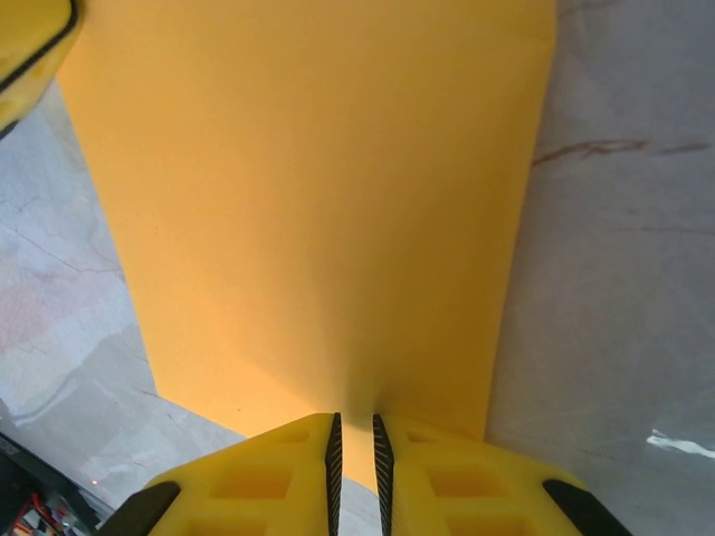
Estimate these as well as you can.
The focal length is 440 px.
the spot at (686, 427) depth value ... 5.8cm.
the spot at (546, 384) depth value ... 6.6cm.
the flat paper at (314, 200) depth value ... 7.1cm.
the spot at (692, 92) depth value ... 4.1cm.
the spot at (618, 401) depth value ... 6.1cm.
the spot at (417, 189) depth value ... 6.1cm.
